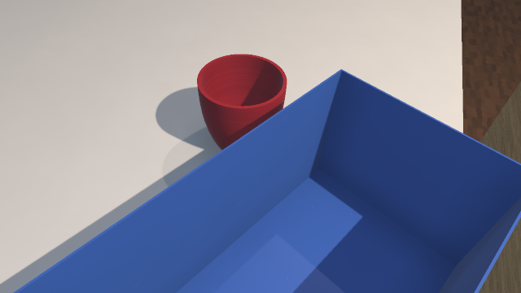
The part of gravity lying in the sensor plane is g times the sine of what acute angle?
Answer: 43°
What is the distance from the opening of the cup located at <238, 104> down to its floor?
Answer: 78 mm
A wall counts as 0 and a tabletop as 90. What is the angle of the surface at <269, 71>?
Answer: 1°
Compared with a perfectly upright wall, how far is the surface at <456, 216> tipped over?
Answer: 0°
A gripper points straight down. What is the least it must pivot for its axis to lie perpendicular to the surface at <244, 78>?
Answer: 86°
